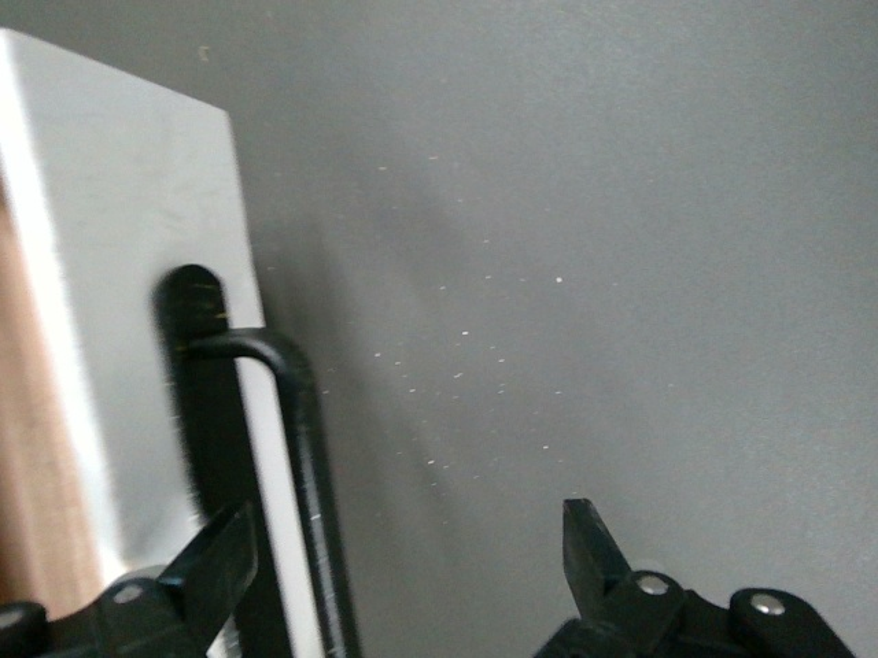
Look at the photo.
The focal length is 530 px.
Prompt: What's the lateral misalignment of the black bar handle at (307, 453) relative to the jaws in mm? Reply in plain English.
Response: It comes to 31 mm left.

Prompt: From the camera, how far is the black bar handle at (307, 453) in mm? Reply in plain English.
Response: 164 mm or so.

